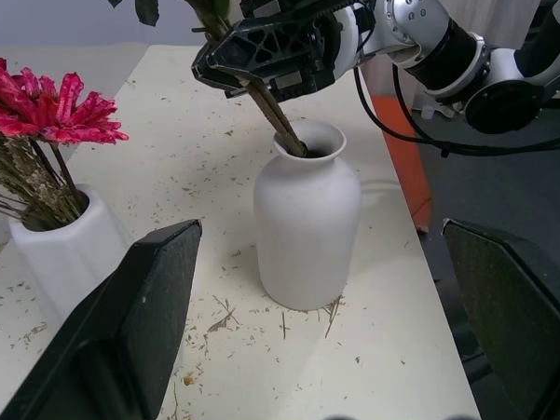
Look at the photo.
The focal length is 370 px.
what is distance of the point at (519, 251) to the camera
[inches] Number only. 3
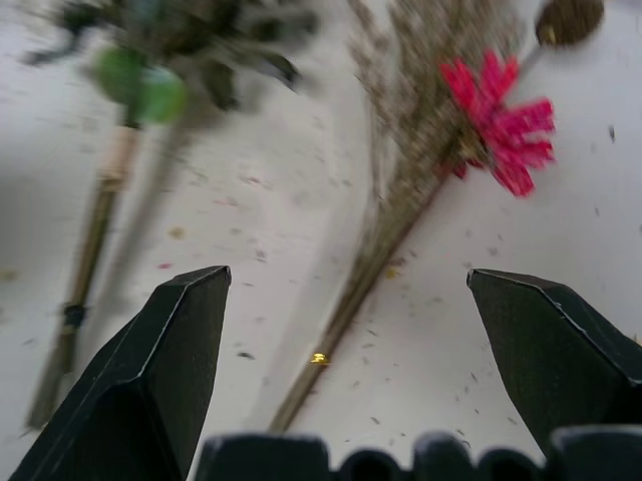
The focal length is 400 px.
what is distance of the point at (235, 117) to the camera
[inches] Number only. 8
